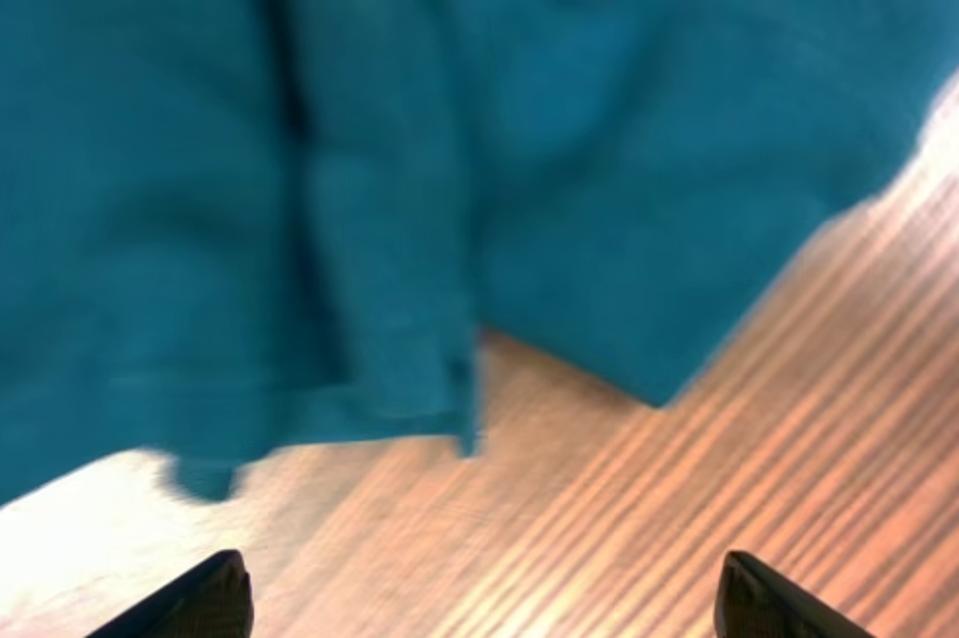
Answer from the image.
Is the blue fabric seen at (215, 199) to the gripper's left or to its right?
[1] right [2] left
[2] left

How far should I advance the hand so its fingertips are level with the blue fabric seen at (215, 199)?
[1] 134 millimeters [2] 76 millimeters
[2] 76 millimeters

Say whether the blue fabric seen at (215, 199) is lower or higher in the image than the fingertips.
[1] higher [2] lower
[1] higher

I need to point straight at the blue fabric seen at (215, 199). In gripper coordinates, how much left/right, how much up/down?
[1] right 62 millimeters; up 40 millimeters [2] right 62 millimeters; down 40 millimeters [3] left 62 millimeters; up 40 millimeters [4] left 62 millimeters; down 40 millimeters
[3] left 62 millimeters; up 40 millimeters

